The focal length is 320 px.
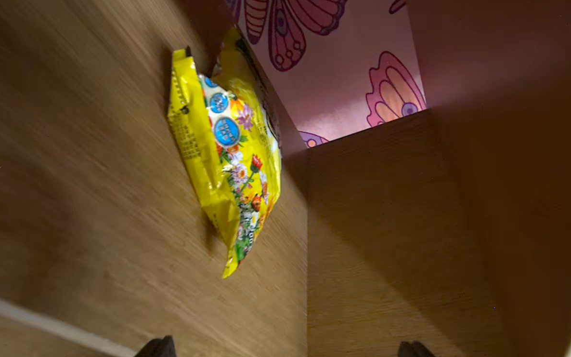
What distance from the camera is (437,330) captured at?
8.82 inches

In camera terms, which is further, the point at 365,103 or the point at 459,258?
the point at 365,103

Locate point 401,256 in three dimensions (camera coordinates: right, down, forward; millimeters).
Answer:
(95, 60, 264)

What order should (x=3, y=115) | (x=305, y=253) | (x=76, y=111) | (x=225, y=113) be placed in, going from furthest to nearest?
(x=305, y=253)
(x=225, y=113)
(x=76, y=111)
(x=3, y=115)

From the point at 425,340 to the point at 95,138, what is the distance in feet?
0.76

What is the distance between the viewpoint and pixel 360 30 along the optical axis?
0.33 m

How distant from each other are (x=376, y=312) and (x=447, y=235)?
0.260ft

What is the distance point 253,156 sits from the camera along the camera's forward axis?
179 millimetres

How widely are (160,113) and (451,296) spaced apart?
224mm

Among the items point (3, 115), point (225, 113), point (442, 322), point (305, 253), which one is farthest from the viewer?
point (305, 253)

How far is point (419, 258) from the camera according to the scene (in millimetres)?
256

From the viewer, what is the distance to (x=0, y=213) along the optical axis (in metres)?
0.10

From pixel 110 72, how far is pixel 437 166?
262 millimetres

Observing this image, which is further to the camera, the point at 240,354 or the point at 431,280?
the point at 431,280

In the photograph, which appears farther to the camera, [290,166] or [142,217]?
[290,166]

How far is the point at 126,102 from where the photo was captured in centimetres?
15.3

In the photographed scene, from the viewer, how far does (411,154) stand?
1.026 ft

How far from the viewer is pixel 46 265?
0.11m

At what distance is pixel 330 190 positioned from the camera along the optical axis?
1.117ft

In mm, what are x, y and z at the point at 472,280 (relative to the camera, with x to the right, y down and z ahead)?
(133, 68, 229)

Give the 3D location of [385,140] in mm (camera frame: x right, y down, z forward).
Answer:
(106, -38, 341)

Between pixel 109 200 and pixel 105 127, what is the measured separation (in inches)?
1.16

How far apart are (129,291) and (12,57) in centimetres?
8.9
